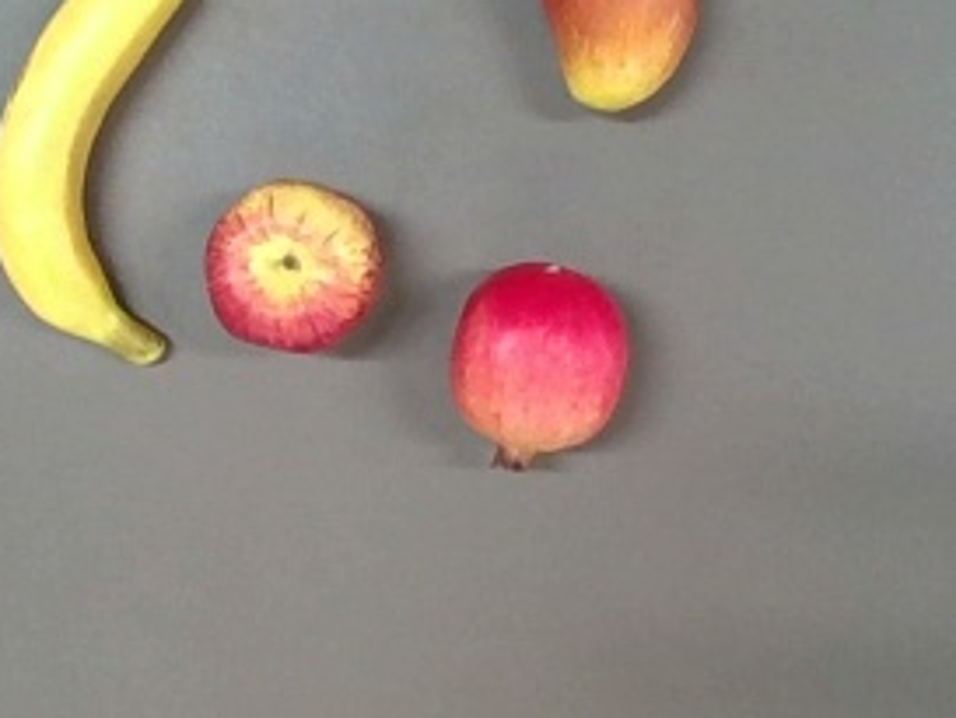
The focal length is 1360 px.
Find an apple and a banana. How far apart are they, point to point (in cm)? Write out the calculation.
Apple: pixel (292, 271), depth ≈ 55.0 cm
Banana: pixel (78, 124), depth ≈ 57.7 cm
Gap across the image ≈ 11.6 cm
Depth gap = 57.7 − 55.0 = 2.7 cm
Distance = √(gap across the image² + depth gap²) = √(11.6² + 2.7²) = 11.9 cm
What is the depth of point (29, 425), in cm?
63.8
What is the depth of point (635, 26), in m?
0.534
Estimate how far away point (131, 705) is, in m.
0.662
